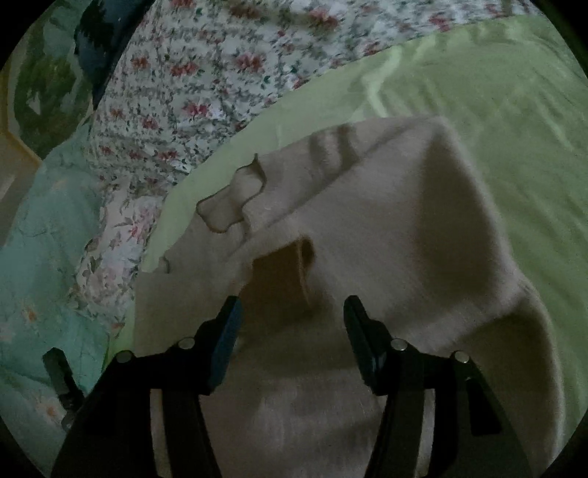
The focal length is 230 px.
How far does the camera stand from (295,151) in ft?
0.775

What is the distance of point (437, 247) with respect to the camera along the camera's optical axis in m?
0.114

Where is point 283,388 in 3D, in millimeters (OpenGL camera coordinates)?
(-5, -103, -138)

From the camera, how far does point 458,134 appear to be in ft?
0.449

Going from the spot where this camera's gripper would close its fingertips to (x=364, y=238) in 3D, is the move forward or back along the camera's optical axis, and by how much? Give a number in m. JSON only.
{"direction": "forward", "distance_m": 0.023}

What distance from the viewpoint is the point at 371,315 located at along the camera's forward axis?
12.8 cm

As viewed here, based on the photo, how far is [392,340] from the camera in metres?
0.077

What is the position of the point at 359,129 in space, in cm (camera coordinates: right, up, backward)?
(6.3, 10.5, -18.4)

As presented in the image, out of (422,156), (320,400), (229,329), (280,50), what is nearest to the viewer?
(229,329)

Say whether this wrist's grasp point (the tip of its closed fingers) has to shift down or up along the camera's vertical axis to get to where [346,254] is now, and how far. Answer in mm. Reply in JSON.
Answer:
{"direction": "up", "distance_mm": 29}

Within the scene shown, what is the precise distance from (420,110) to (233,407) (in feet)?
1.065

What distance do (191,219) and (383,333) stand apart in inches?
14.30

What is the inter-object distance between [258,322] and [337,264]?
7.4cm

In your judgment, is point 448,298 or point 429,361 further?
point 448,298

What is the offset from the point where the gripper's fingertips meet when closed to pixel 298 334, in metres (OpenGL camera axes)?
(0.004, -0.026, -0.017)

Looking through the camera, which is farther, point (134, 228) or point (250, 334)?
point (134, 228)

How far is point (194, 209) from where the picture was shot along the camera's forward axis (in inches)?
14.72

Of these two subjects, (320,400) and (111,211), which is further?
(111,211)

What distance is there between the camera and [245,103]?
13.72 inches

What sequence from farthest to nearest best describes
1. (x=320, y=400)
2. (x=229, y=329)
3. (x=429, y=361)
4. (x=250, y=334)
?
(x=250, y=334), (x=320, y=400), (x=229, y=329), (x=429, y=361)

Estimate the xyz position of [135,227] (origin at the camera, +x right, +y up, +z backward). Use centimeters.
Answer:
(-40.3, 4.2, -48.6)

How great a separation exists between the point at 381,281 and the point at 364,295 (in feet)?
0.047

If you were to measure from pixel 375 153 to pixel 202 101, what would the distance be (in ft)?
1.164

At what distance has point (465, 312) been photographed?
0.285 ft

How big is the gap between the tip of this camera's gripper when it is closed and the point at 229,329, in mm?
46

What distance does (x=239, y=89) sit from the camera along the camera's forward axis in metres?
0.323

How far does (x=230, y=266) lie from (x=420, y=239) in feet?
0.587
